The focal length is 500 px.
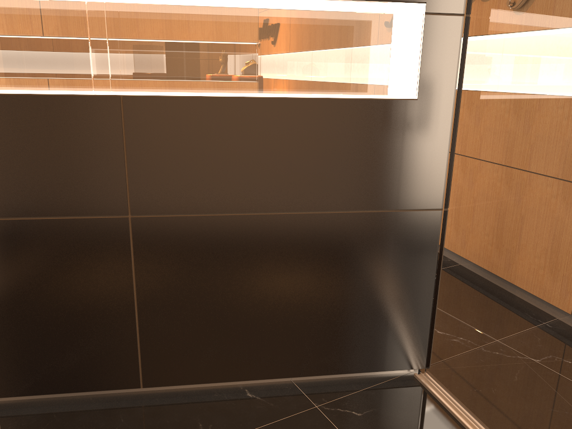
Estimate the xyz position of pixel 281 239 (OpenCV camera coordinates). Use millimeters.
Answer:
(-22, 116, 2317)

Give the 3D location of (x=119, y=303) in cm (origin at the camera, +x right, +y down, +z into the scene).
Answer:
(-77, 41, 229)

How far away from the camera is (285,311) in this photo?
7.95ft

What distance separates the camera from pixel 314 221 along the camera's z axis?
232 centimetres

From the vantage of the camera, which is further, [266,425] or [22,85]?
[266,425]

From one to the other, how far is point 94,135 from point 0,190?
0.46 metres

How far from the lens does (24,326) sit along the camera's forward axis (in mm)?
2255

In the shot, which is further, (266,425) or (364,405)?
(364,405)

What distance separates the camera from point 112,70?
6.61 ft

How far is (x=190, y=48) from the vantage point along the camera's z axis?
2035mm

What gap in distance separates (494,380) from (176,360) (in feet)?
4.78

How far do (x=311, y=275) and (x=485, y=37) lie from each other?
1.28 meters

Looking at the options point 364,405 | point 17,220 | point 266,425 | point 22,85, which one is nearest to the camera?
point 22,85

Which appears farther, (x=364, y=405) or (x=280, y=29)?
(x=364, y=405)

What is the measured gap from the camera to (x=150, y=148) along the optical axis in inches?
83.4

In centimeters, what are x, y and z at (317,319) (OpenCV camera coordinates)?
(16, 52, 246)

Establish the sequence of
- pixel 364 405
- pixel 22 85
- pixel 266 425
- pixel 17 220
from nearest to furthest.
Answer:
pixel 22 85
pixel 17 220
pixel 266 425
pixel 364 405

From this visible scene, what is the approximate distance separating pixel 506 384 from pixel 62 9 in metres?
2.34

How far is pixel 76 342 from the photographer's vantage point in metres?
2.31

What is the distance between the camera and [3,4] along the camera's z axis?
6.22 ft

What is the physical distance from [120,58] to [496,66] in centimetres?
152

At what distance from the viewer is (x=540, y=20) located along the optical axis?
5.82ft

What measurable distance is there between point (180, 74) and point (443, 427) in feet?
6.44
